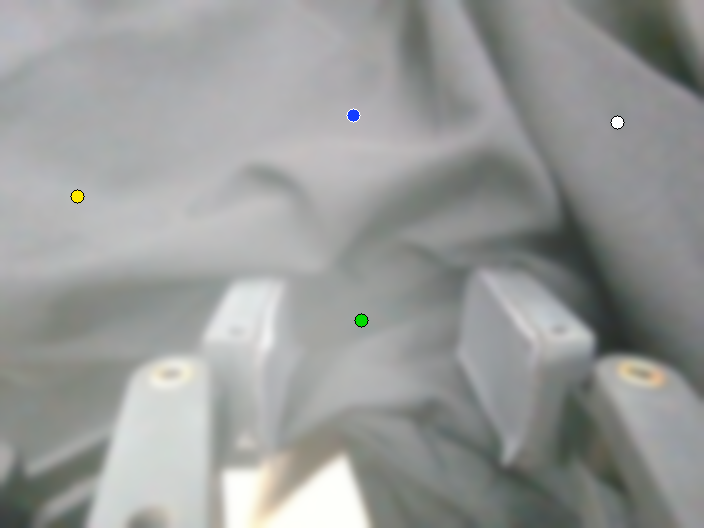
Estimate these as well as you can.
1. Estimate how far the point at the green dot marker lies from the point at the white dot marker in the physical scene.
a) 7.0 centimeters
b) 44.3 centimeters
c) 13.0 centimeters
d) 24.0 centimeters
a
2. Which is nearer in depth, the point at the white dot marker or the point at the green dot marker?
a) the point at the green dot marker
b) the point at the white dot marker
b
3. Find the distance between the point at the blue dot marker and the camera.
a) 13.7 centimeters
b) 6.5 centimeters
a
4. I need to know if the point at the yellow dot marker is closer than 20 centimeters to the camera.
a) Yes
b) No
a
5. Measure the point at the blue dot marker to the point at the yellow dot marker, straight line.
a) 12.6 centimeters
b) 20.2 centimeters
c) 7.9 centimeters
c
